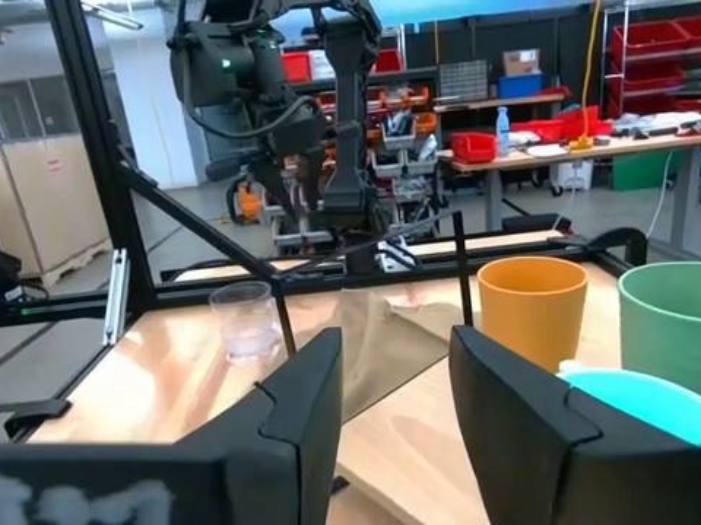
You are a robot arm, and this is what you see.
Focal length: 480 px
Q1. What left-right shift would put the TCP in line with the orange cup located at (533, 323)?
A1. 11 cm right, more or less.

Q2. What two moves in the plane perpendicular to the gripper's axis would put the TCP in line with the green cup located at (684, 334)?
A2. Go 15 cm right and 5 cm down.

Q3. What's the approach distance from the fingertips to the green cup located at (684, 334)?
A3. Around 10 cm to go.

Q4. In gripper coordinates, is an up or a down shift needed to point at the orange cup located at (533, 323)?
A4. Shift down.

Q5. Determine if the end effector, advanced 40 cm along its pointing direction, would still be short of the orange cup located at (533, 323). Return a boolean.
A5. false

